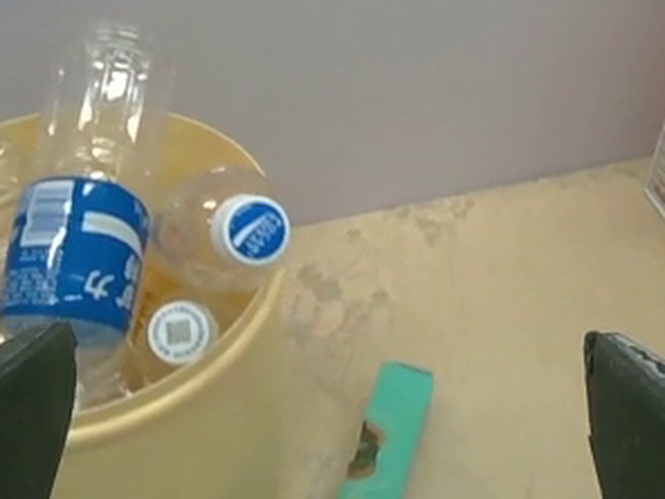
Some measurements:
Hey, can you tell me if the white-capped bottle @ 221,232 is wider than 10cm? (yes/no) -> No.
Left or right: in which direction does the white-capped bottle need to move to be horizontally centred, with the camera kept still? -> Right.
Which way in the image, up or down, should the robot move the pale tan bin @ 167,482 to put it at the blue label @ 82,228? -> Up.
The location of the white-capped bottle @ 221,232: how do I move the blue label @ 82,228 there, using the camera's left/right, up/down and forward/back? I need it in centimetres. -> Right: 7.1cm, down: 0.1cm and back: 3.6cm.
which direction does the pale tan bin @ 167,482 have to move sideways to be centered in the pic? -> Right.
